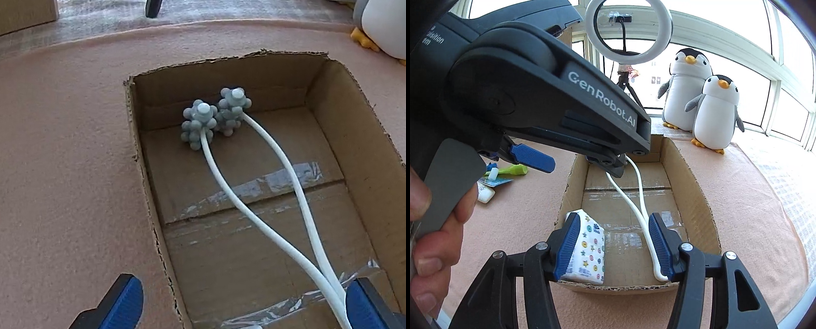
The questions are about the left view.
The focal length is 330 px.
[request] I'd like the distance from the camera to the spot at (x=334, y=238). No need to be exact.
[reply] About 233 millimetres.
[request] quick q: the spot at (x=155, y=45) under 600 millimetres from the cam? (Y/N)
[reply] Y.
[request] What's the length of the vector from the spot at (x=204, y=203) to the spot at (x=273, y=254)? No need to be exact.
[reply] Around 62 millimetres, point to point.
